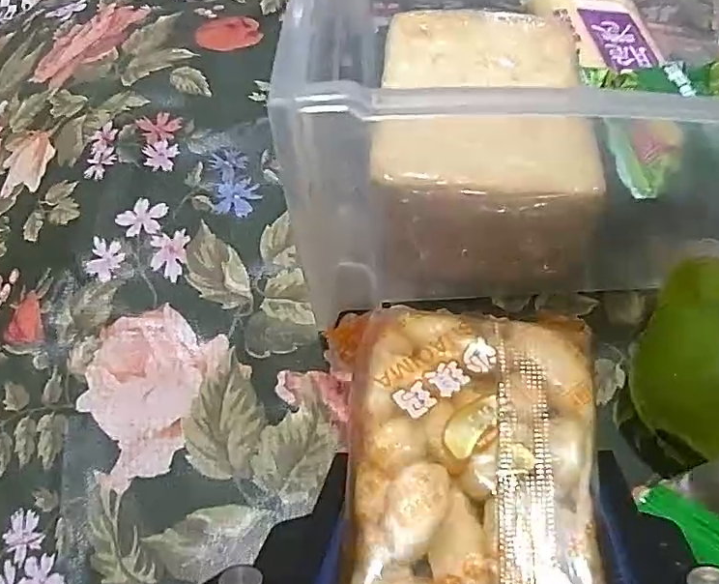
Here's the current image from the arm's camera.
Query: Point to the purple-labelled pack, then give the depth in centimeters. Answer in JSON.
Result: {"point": [613, 30], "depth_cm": 19}
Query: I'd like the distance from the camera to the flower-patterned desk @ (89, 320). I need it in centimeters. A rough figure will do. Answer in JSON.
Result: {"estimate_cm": 16}
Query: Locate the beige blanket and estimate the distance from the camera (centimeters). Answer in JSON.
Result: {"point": null, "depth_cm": null}
